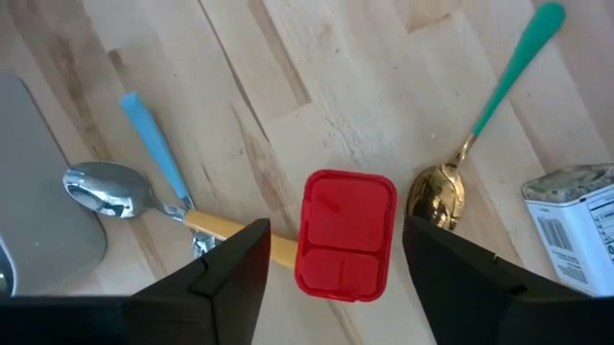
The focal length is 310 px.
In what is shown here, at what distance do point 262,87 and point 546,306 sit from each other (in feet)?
0.734

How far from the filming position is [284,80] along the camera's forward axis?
240 mm

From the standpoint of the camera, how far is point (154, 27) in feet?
0.807

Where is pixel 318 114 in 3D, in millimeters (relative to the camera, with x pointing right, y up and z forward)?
(7, 47, 238)

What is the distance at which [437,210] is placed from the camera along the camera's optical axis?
0.687 feet

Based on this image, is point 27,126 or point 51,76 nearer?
point 27,126

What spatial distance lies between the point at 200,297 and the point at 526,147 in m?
0.253

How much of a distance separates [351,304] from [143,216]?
0.178 metres

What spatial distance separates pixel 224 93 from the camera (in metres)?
0.243

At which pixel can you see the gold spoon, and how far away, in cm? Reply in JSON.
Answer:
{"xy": [436, 195], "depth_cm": 21.2}

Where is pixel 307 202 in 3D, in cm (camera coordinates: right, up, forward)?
(-0.1, -1.4, 16.1)

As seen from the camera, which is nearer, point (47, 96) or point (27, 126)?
point (27, 126)

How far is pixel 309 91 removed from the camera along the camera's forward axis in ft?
0.782

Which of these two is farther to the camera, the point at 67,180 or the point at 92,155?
the point at 92,155

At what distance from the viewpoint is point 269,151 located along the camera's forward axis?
241 mm

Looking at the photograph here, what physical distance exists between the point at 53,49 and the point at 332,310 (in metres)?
0.308

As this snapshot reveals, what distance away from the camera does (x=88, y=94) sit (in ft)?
0.820

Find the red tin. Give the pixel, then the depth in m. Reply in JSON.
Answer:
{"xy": [346, 233], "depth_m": 0.157}

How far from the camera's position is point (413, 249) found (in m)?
0.098
